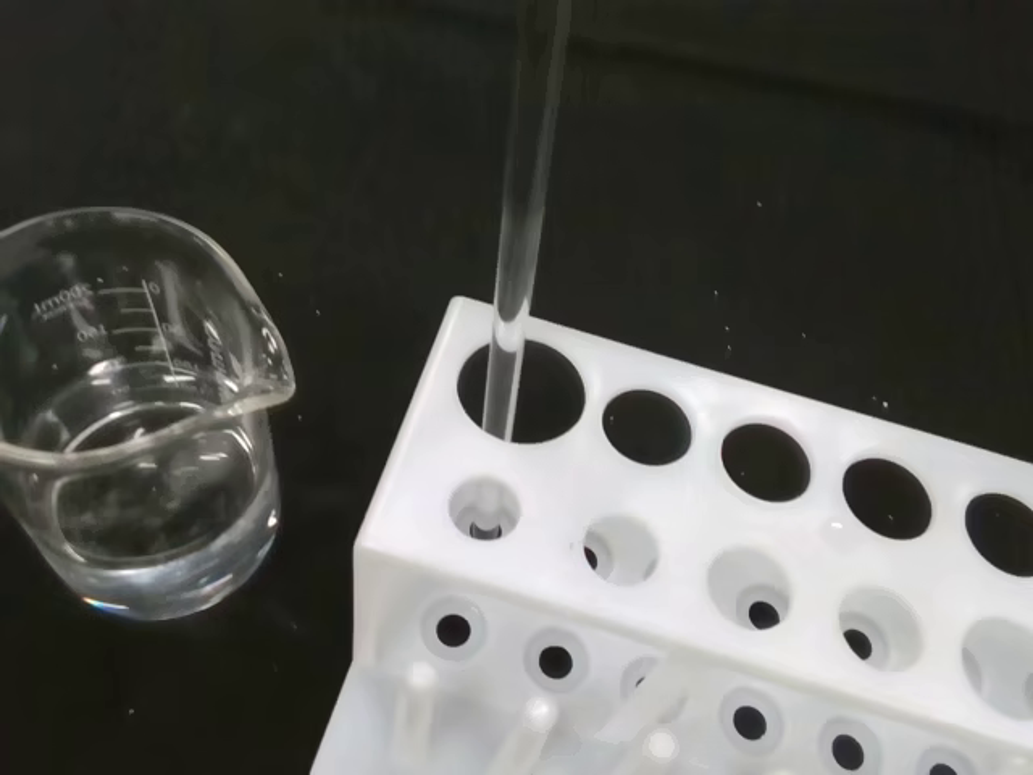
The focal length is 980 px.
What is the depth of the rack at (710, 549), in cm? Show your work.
Real size ≈ 13.5 cm
Edges: (359, 536), (969, 536)
Apparent size = 969 − 359 = 610 px
Depth = focal length × real size ÷ apparent size = 980 × 13.5 ÷ 610 = 21.7 cm
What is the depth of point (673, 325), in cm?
35.7
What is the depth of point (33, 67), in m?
0.380
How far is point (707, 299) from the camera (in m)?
0.365
